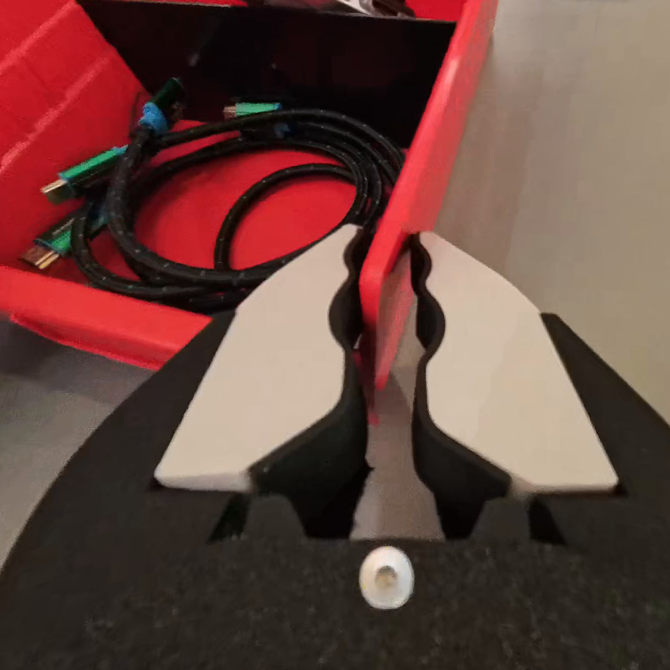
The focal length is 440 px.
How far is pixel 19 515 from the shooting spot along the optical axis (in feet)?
0.668

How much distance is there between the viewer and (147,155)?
229mm

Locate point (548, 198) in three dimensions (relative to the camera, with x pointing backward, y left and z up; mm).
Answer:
(-207, -111, 72)

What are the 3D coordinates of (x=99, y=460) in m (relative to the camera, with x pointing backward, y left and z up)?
(-0.073, 0.033, -0.017)

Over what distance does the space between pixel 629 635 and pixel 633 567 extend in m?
0.010

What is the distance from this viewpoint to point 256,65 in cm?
21.8

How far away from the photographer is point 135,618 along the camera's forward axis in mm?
54

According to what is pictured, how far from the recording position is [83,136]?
24.2 centimetres

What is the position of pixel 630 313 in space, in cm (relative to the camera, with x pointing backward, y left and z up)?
(-17.7, -12.9, 1.1)

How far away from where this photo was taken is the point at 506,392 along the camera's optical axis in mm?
75

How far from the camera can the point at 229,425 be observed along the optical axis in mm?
76

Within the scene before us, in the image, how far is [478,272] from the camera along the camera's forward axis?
0.101 metres

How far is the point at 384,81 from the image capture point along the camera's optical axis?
0.198 m
